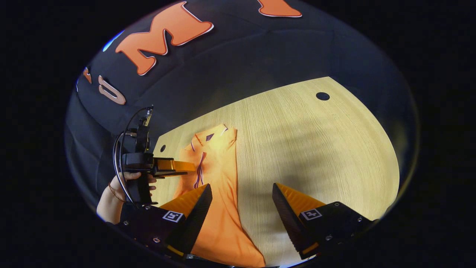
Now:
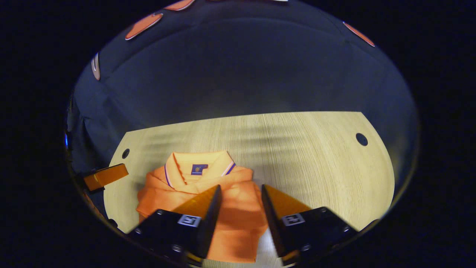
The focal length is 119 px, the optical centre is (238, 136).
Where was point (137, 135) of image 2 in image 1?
[168, 135]
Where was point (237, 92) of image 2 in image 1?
[220, 91]
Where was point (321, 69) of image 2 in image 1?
[264, 59]
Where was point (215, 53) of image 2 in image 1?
[198, 75]
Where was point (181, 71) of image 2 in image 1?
[185, 89]
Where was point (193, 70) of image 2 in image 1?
[191, 87]
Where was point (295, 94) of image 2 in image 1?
[257, 81]
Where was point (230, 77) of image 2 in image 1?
[212, 84]
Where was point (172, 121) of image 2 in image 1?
[190, 118]
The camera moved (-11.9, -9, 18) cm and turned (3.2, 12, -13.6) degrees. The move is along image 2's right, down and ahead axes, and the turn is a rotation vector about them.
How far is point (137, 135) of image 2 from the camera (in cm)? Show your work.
Same point in image 1: (168, 135)
Lens distortion: too large to triangulate
Estimated depth ≈ 38.3 cm
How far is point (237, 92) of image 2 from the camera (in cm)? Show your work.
Same point in image 1: (220, 91)
Lens distortion: too large to triangulate
Estimated depth ≈ 28.3 cm
